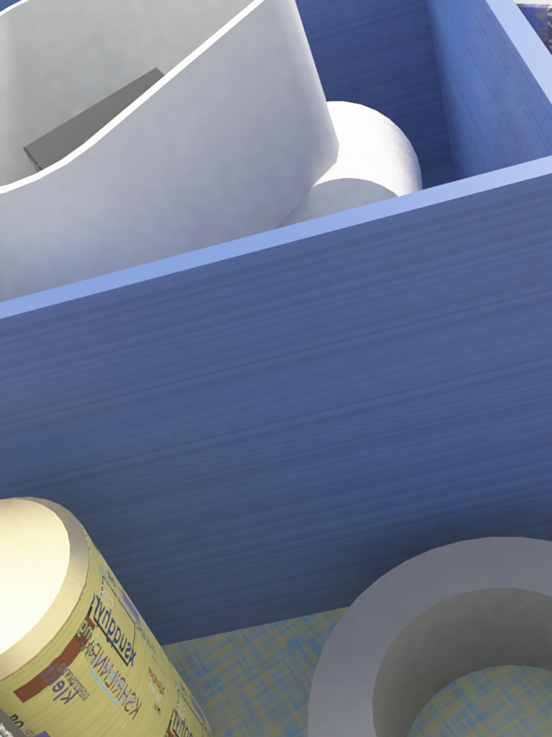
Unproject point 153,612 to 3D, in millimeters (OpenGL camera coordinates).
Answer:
(-47, -94, -362)

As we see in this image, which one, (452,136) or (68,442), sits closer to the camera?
(68,442)

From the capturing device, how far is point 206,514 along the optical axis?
32.6 centimetres

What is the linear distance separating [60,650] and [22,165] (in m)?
0.29

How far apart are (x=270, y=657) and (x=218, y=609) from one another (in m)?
0.03

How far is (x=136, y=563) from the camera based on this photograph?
1.121 feet

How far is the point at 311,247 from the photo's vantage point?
25.6 cm

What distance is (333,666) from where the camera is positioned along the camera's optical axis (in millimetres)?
296

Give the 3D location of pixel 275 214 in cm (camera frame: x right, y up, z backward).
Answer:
(0.0, 5.9, -36.4)

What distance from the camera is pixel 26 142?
0.46 m

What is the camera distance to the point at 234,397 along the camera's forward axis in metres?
0.29

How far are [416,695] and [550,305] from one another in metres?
0.14

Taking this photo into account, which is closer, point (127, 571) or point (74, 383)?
point (74, 383)

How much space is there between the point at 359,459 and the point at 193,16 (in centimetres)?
21.6

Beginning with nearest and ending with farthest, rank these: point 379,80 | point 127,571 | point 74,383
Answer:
point 74,383 → point 127,571 → point 379,80

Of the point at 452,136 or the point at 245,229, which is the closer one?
the point at 245,229

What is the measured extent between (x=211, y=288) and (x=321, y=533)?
11.5cm

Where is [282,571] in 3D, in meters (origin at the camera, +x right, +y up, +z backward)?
(0.002, -0.076, -0.350)

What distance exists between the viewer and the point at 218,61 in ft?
1.07

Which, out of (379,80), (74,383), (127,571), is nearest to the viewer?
(74,383)

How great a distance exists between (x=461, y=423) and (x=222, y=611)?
12.6 cm

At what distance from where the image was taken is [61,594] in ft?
0.82

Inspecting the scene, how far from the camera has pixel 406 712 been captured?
1.044 feet
